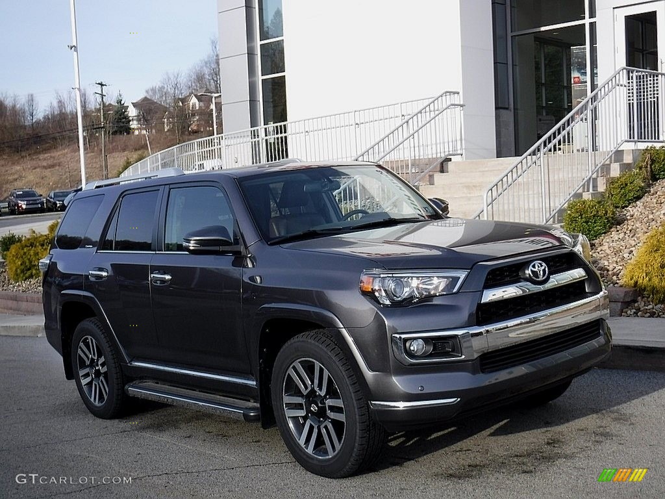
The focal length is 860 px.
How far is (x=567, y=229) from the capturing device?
11.1 meters

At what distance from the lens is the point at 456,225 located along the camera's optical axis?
5922 millimetres

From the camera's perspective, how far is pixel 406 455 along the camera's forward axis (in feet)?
18.1

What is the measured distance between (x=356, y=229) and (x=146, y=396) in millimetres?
2109

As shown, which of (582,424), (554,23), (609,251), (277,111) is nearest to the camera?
(582,424)

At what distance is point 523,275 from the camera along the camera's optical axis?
4.96m

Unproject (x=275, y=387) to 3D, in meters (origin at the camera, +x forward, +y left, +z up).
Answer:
(5.32, 0.35, -0.86)

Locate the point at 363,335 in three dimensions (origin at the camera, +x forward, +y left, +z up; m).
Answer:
(4.76, -0.17, -0.48)

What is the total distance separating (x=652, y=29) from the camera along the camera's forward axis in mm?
17109

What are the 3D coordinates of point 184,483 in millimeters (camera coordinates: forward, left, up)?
(5324, 921, -1453)

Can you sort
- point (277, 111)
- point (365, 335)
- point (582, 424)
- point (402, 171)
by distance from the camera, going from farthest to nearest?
point (277, 111) > point (402, 171) > point (582, 424) > point (365, 335)

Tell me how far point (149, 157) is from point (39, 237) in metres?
11.7

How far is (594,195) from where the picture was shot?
40.1 feet

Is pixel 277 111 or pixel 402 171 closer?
pixel 402 171

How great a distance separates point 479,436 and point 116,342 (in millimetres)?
2989

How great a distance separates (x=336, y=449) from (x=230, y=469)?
2.86 feet

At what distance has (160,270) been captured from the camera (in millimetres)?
6273

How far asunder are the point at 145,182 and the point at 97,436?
79.8 inches

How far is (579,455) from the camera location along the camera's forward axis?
5215 mm

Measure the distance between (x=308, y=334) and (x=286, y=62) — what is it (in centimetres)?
1847

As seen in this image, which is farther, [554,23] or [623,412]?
[554,23]

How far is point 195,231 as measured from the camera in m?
5.71
